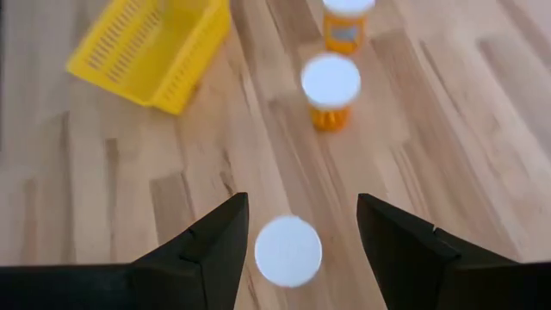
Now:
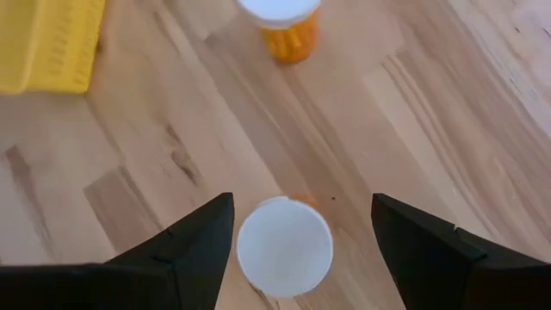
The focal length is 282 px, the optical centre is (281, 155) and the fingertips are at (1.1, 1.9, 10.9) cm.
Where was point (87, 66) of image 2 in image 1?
[184, 99]
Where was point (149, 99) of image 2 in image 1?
[217, 131]
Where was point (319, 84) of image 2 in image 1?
[342, 151]
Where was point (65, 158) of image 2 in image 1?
[146, 156]
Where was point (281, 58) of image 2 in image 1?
[319, 126]
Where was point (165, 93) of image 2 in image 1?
[230, 130]
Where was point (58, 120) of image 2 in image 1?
[151, 129]
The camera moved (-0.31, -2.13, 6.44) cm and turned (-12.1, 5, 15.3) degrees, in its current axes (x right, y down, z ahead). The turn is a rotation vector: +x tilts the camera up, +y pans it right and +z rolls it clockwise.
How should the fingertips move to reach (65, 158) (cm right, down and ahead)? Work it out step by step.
In image 1: (146, 156)
Lens distortion: small
Corrected for the turn = (146, 156) rotated by (12.1, -5, -15.3) degrees = (111, 136)
Parallax in x = 111 - 65 = 46 px
Pixels from centre = 111 - 281 = -170 px
Depth = (focal length · move right - pixels from centre · move ahead) / parallax = (282 · (-0.31) - (-170) · 6.44) / 46 = (-87.42 - (-1094.8)) / 46 = 1007.38 / 46 = 21.9 cm
Right of the camera ≈ -17.0 cm
Down from the camera ≈ 0.2 cm
Offset = (right, down, depth) - fingertips = (-17.0, 0.2, 21.9) - (1.1, 1.9, 10.9) = (-18.1, -1.7, 11.0) cm
Is that point where the fingertips would close? no
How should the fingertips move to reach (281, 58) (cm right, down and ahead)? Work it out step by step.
In image 1: (319, 126)
Lens distortion: small
Corrected for the turn = (319, 126) rotated by (12.1, -5, -15.3) degrees = (278, 58)
Parallax in x = 278 - 281 = -3 px, too small to triangulate
Estimated depth ≈ 19.4 cm
Right of the camera = (x - centre x) · depth / focal length = (281 - 281) · 19.4 / 282 = 0.0 cm
Down from the camera = (y - centre y) · depth / focal length = (58 - 155) · 19.4 / 282 = -6.7 cm
Offset = (right, down, depth) - fingertips = (0.0, -6.7, 19.4) - (1.1, 1.9, 10.9) = (-1.1, -8.6, 8.5) cm
Is that point where the fingertips would close? no
